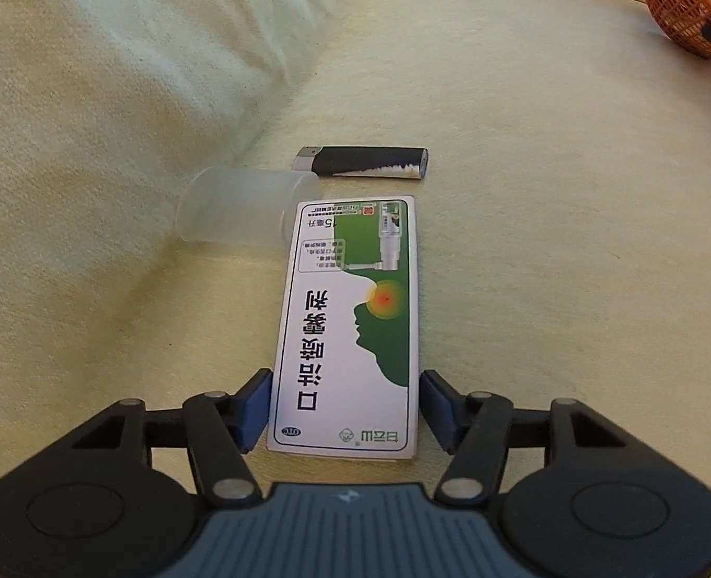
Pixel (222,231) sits 7.7 inches from the camera.
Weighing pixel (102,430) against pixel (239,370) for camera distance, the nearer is pixel (102,430).
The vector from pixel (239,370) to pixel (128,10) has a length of 7.4 inches.
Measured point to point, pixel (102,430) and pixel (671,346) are 8.6 inches apart.
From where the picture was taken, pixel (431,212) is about 7.6 inches away.
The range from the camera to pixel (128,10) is 5.1 inches.
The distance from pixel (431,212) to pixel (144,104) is 6.3 inches.
